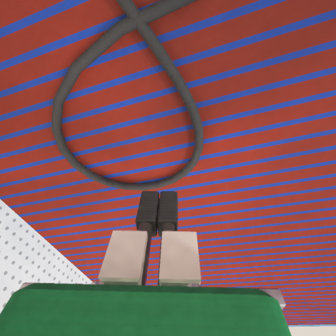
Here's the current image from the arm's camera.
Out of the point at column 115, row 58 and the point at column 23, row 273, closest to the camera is the point at column 115, row 58.
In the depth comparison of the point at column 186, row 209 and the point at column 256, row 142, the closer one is the point at column 256, row 142.
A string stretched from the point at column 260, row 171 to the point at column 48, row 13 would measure 0.178 m.
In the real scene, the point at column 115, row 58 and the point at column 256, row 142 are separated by 0.114 m, point to point.
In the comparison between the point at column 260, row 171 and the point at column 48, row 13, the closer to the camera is the point at column 48, row 13.
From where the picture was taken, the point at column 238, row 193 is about 0.169 m away.
